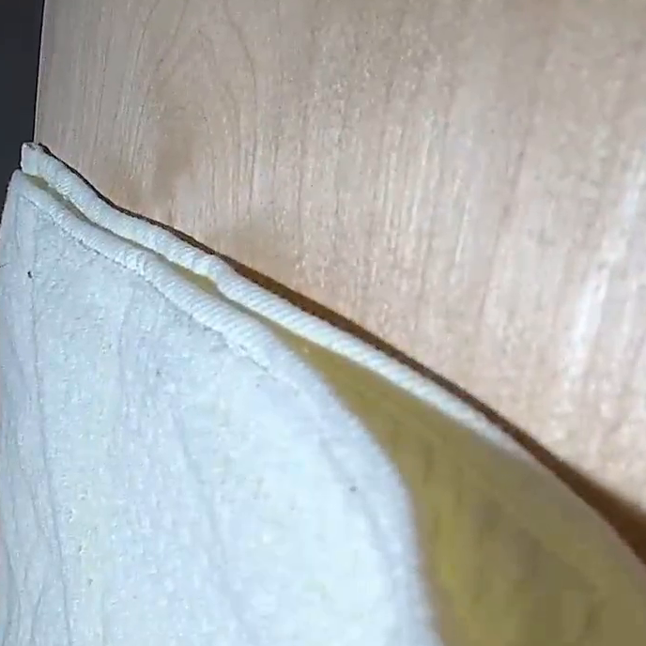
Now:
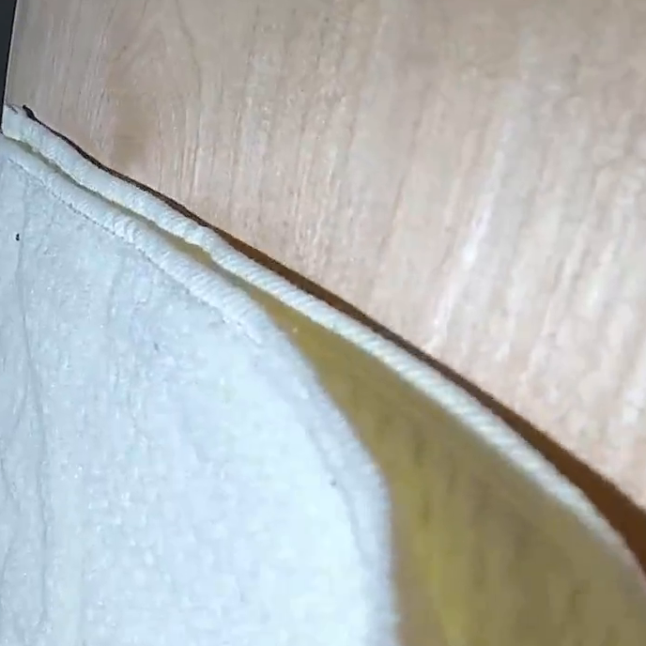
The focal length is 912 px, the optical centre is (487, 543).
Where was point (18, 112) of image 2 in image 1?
[35, 147]
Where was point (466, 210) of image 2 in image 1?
[620, 156]
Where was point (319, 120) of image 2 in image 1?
[409, 85]
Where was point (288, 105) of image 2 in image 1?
[368, 76]
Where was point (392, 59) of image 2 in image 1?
out of view
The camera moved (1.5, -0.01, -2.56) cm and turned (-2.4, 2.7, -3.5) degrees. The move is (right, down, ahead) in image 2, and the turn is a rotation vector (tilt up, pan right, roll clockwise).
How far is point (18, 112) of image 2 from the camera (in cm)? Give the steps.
Match in image 1: (35, 147)
Lens distortion: too large to triangulate
Depth ≈ 29.6 cm
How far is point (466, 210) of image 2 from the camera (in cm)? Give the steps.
Match in image 1: (620, 156)
Lens distortion: too large to triangulate
Depth ≈ 11.8 cm
